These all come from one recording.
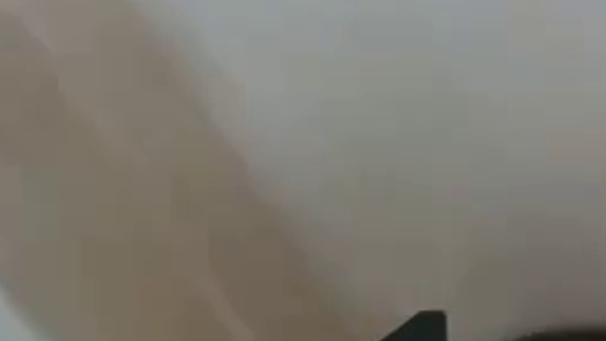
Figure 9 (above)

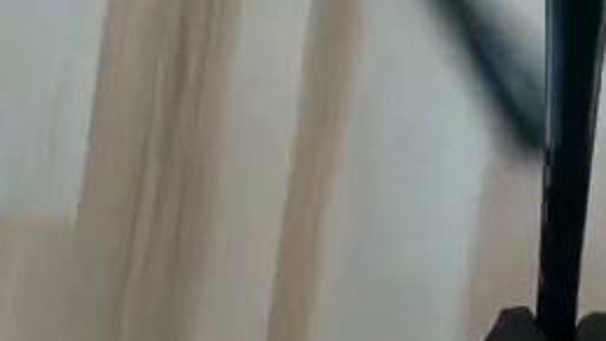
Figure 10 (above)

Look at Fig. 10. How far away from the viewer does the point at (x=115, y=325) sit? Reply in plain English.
The point at (x=115, y=325) sits 18.6 centimetres from the camera.
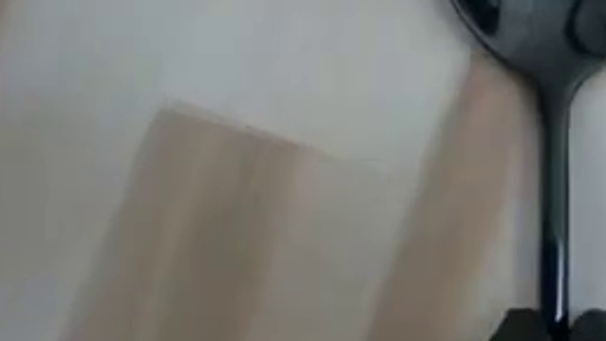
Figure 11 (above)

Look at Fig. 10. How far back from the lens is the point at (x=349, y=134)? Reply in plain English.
The point at (x=349, y=134) appears at a camera distance of 18.2 centimetres.
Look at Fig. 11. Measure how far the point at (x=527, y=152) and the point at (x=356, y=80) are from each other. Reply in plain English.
As the crow flies, the point at (x=527, y=152) to the point at (x=356, y=80) is 3.0 centimetres.
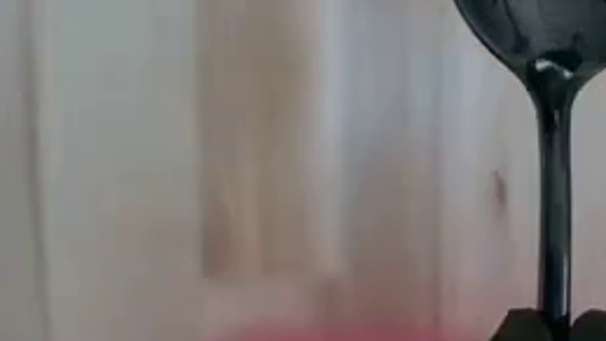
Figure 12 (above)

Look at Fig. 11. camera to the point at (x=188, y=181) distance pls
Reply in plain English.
The camera is separated from the point at (x=188, y=181) by 12.5 centimetres.
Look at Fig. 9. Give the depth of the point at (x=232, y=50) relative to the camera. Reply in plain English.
The point at (x=232, y=50) is at a depth of 12.5 centimetres.
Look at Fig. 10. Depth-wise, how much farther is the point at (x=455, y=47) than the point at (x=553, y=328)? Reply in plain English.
Taking the point at (x=553, y=328) as the reference, the point at (x=455, y=47) is farther away by 8.9 centimetres.
